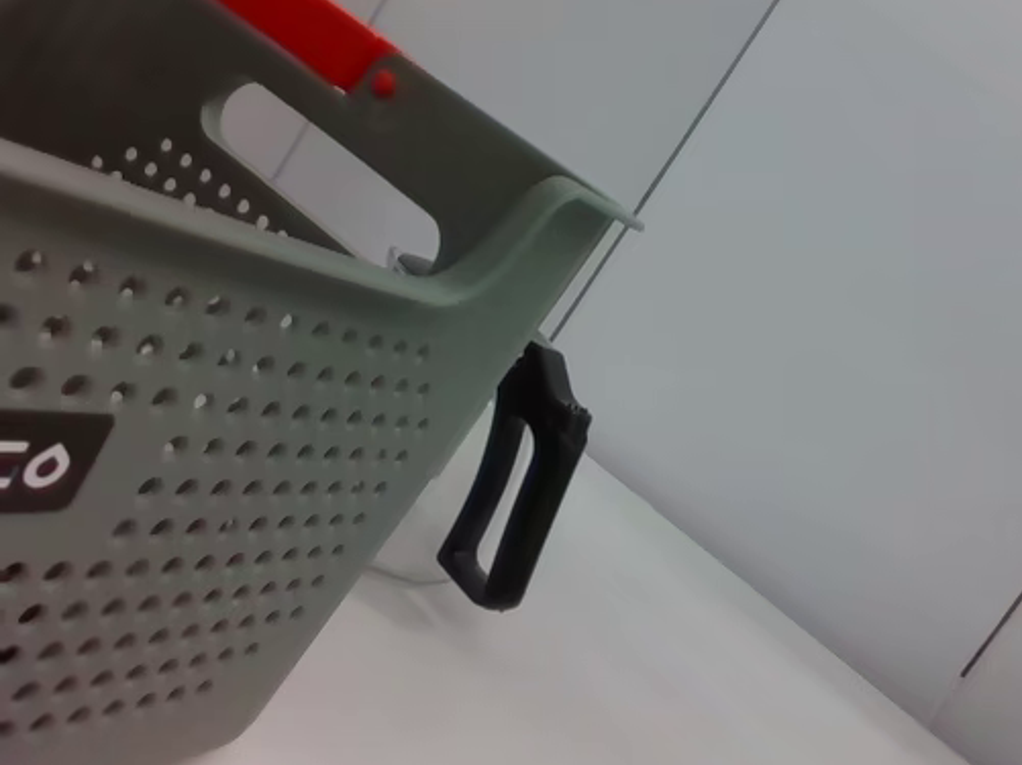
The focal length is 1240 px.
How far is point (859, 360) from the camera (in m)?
0.888
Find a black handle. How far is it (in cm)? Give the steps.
Location: (537, 400)
Endpoints: (475, 600), (562, 360)
Size in the image = √((562 - 475)² + (600 - 360)²) = 255 px
Actual size ≈ 10.5 cm
Depth = focal length · actual size / size in the image = 1240 · 10.5 / 255 = 51.1 cm
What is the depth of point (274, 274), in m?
0.234
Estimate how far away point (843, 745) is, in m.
0.699
